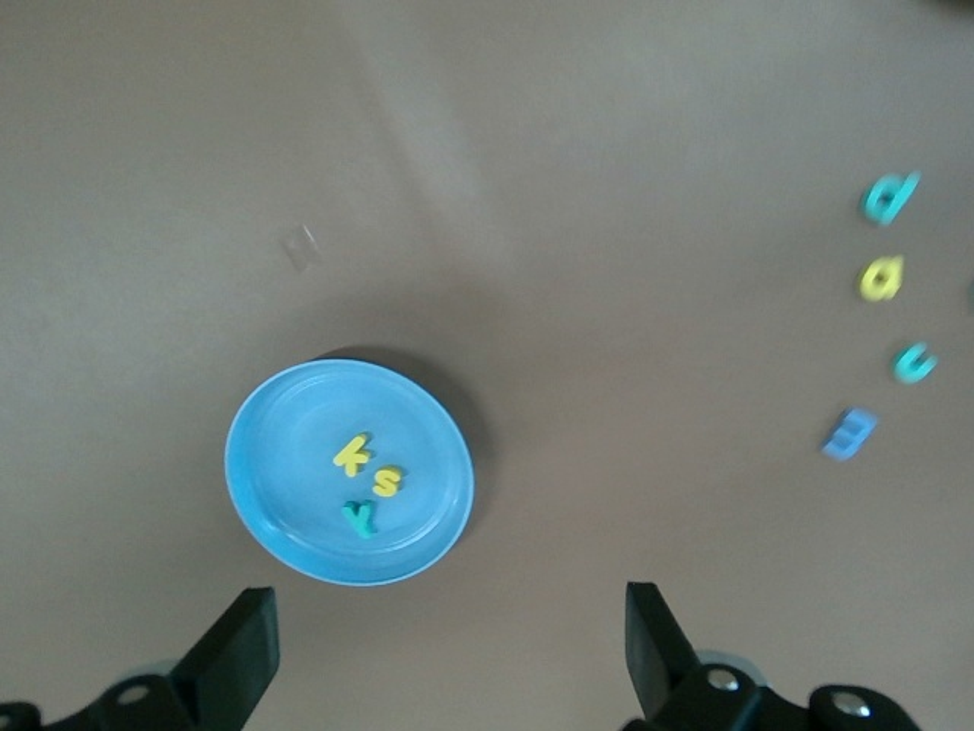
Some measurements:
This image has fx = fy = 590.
Would the round bright blue shallow plate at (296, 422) remain out ahead of the end effector after it moves 19 centimetres forward? Yes or no?
yes
Looking down from my wrist, is the round bright blue shallow plate off to my left? Yes or no?
yes
